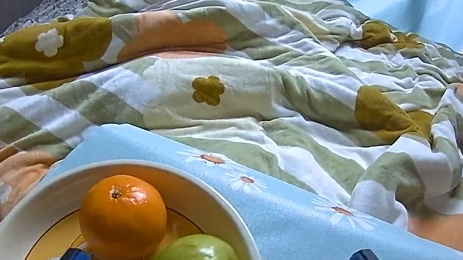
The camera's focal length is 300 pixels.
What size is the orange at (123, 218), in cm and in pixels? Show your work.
Real span ~ 5.5 cm
Endpoints: (115, 174), (131, 259)
Apparent span = sqrt((131 - 115)**2 + (259 - 174)**2) = 86 px
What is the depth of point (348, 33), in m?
0.791
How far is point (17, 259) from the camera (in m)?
0.188
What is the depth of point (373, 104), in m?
0.525
